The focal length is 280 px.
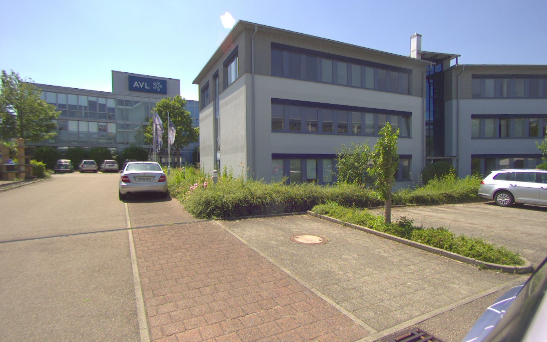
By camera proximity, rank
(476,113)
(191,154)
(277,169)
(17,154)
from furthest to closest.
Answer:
(191,154) > (476,113) > (17,154) > (277,169)

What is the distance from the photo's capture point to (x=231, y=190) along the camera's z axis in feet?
26.1

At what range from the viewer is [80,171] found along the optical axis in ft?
107

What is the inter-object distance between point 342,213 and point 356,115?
13997 mm

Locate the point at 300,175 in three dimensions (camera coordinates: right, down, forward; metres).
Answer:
(1.97, 0.49, 17.96)

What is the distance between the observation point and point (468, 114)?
23276 millimetres

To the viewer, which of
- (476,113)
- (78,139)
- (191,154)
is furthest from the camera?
(191,154)

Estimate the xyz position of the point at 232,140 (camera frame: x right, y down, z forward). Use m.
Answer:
(-2.45, -1.72, 18.54)

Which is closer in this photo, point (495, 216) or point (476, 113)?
point (495, 216)

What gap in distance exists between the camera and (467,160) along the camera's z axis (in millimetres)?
23294

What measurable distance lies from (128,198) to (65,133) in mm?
37507

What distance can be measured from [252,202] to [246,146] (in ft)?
28.6

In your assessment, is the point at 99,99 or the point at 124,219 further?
the point at 99,99

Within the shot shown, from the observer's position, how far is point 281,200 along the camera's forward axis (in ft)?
27.1

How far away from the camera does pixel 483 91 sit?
23338 millimetres

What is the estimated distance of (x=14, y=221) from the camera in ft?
22.9

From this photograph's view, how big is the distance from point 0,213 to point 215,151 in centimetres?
1558

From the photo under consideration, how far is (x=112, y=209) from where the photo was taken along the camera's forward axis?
869cm

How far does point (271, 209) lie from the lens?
8.10 meters

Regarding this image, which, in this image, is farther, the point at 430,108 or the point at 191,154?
the point at 191,154

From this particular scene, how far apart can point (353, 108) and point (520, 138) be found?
15.6 metres

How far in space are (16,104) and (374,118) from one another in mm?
34424

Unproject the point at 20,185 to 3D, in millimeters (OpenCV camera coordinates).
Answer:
(-14623, 1033, 16586)
